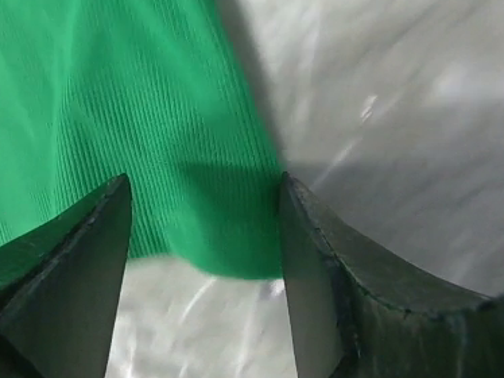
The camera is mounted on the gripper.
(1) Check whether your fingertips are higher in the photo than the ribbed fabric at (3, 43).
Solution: No
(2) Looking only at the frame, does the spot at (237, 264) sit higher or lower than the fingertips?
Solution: Lower
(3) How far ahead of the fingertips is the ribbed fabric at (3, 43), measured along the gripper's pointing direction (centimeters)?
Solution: ~6.1 centimetres
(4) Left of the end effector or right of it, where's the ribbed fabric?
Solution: Left
